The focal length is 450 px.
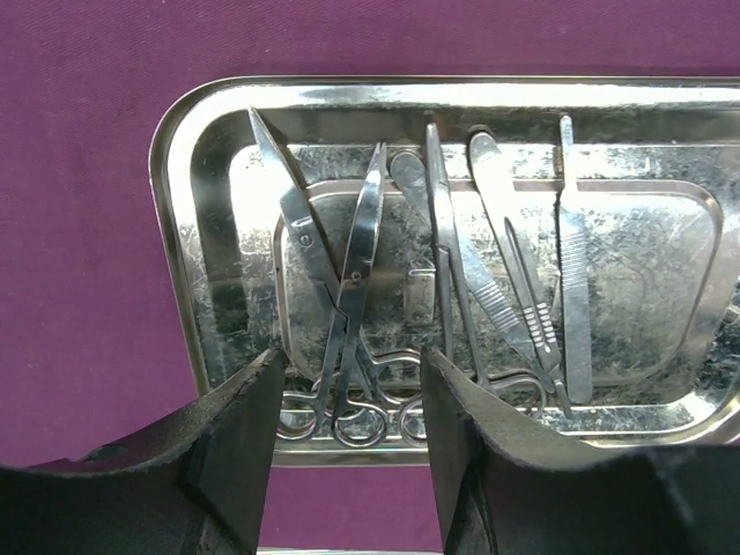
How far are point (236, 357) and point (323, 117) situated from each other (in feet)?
0.34

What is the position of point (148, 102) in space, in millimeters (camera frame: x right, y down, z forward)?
(-76, -59, 148)

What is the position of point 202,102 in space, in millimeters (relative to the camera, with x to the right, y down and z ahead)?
(-57, -58, 146)

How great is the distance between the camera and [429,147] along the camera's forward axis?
0.506 feet

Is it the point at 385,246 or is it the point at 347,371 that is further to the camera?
the point at 347,371

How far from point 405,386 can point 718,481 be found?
0.559 ft

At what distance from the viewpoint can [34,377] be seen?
0.642 feet

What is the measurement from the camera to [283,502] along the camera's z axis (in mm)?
232

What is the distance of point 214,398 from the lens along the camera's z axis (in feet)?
0.33

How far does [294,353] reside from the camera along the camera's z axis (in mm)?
191

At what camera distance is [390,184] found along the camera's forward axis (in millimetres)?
160

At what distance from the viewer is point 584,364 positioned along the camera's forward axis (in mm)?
195

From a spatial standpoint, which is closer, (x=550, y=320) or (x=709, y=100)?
(x=709, y=100)

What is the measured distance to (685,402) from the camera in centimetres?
20.6

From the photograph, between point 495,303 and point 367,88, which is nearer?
point 367,88

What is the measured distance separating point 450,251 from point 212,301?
0.10m

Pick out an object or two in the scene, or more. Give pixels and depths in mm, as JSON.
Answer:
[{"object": "scissors", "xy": [346, 271], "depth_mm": 174}, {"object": "steel tray", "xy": [174, 221], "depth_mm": 164}]

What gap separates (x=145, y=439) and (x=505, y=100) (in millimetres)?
139
